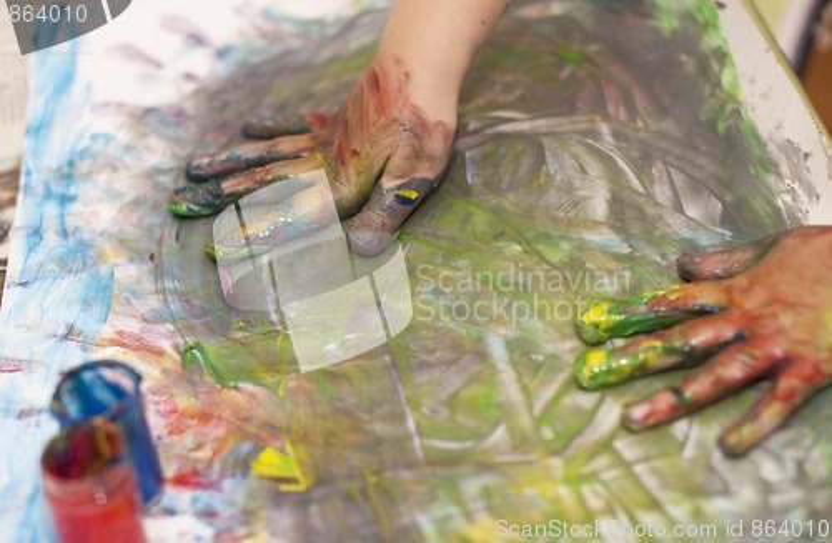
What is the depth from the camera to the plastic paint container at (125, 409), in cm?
70.8
